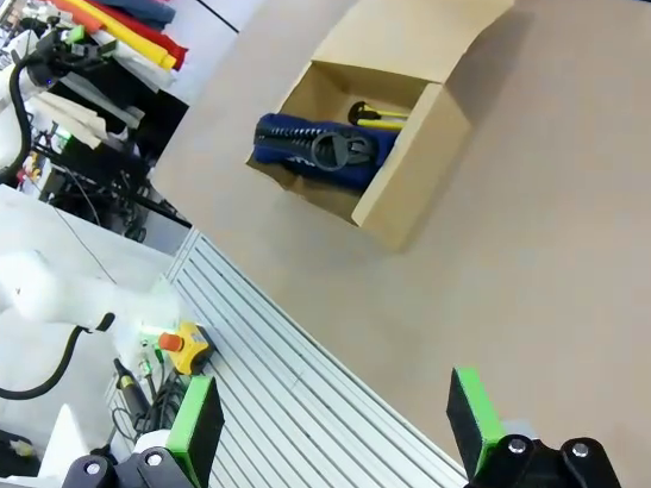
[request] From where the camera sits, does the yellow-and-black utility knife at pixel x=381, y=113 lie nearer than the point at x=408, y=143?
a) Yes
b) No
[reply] b) No
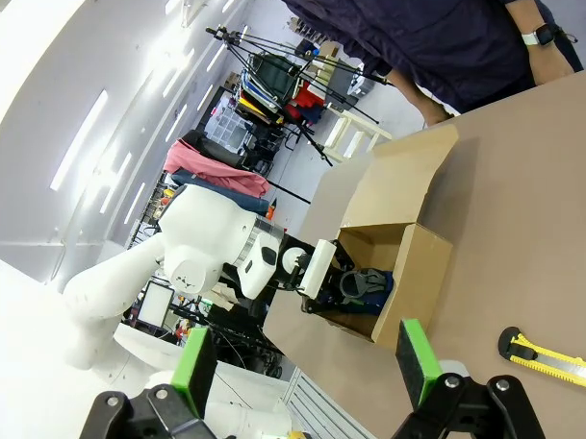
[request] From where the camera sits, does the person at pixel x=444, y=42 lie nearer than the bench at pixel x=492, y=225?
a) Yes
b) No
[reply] b) No
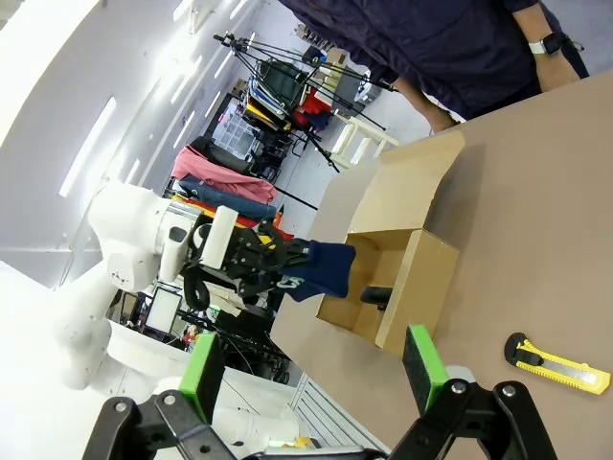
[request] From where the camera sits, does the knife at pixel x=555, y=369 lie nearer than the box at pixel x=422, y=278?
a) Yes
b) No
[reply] a) Yes
